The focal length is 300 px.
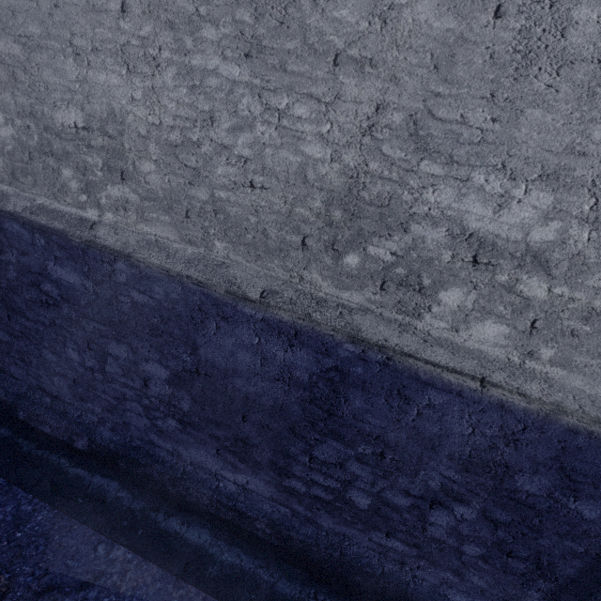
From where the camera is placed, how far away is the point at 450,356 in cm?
205

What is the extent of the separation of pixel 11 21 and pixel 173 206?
1947mm

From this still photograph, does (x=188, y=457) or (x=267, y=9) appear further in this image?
(x=188, y=457)

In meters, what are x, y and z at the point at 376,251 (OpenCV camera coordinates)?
(0.53, -0.34, 2.09)

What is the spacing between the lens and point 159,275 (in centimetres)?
240

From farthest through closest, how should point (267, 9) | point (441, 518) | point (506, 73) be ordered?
point (441, 518) > point (267, 9) > point (506, 73)

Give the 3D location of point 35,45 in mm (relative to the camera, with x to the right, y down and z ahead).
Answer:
(-2112, -2030, 2393)

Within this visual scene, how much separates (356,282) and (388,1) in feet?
5.47

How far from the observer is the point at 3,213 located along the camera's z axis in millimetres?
2662

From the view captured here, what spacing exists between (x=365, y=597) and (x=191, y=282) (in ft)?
10.2

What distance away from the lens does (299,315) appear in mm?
2193

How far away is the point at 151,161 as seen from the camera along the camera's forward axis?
237 cm

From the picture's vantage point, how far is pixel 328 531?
8.84 feet

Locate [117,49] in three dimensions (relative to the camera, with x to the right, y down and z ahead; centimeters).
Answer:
(-135, -186, 223)

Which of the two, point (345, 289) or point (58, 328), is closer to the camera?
point (345, 289)

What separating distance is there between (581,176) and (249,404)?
8.79 ft

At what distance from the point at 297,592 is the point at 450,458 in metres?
1.85

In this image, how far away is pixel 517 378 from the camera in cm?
199

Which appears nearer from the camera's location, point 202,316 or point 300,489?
point 202,316

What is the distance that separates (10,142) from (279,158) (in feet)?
8.30

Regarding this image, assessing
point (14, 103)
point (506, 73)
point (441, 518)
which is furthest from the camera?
point (14, 103)

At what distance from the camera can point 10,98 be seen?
8.42 feet

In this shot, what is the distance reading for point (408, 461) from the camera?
2.26 m
